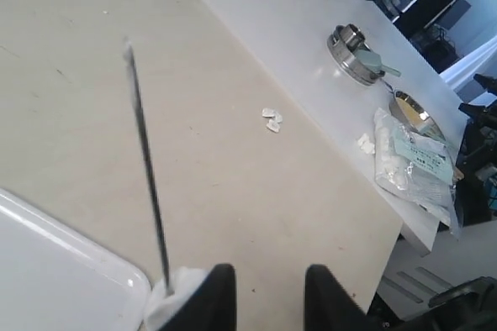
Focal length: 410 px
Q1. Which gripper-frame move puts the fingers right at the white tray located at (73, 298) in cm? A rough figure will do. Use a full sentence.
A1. The white tray is 18 centimetres to the left, 16 centimetres down and 22 centimetres forward.

